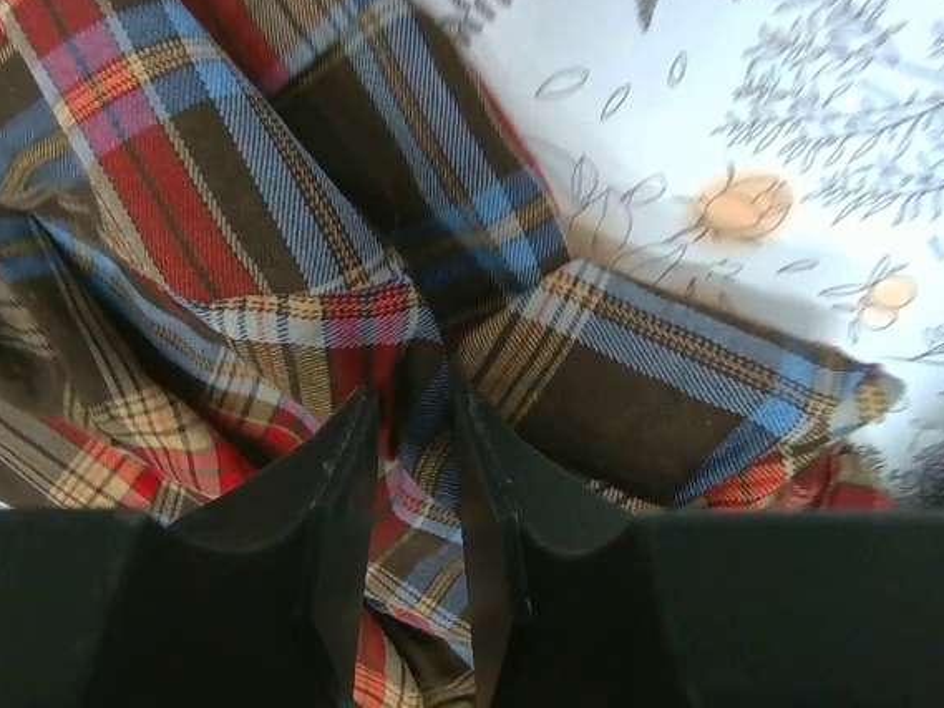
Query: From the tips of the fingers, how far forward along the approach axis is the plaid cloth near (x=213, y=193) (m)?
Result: Looks like 0.024 m.
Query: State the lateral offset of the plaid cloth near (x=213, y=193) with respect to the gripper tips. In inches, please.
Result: 1.6 in left.
